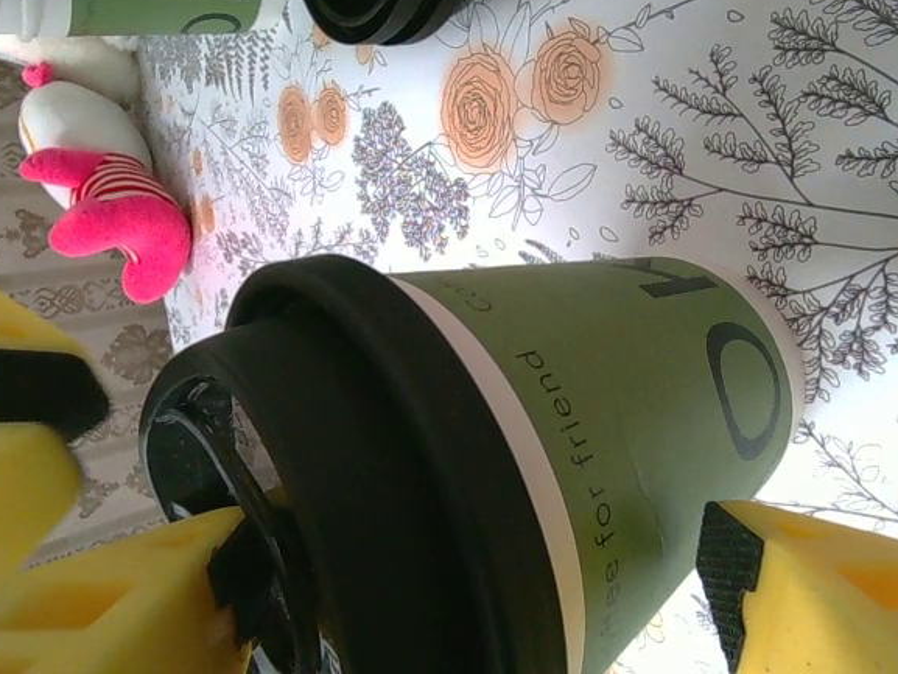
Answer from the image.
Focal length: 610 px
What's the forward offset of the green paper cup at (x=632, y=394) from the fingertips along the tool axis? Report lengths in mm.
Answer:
13
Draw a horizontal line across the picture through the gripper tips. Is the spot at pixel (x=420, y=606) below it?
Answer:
yes
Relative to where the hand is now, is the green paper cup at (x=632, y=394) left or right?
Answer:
right
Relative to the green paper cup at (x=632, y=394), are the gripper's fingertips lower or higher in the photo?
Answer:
lower
